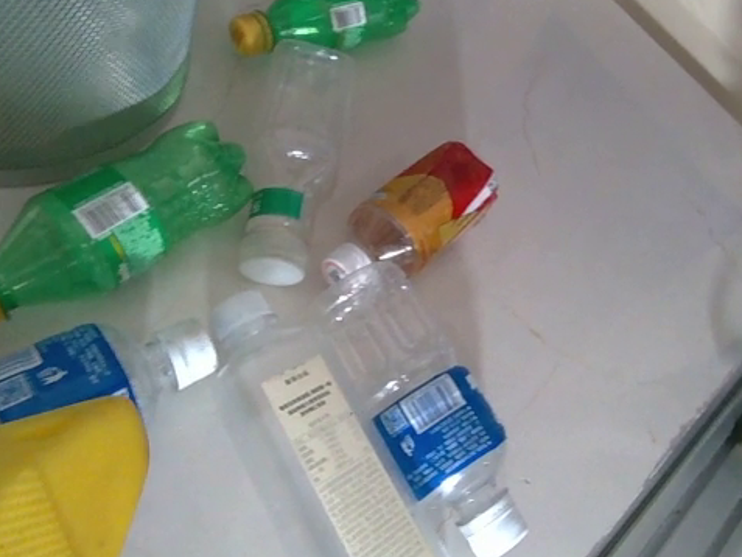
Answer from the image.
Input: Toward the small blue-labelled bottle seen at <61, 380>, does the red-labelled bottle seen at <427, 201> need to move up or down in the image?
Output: down
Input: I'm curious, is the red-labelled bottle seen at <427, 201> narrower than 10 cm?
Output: yep
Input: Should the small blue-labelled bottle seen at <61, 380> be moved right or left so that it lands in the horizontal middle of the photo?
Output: right
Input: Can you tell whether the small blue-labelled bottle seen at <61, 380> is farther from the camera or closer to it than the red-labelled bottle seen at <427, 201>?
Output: closer
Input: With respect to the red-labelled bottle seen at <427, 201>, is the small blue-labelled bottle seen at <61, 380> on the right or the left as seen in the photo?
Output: left
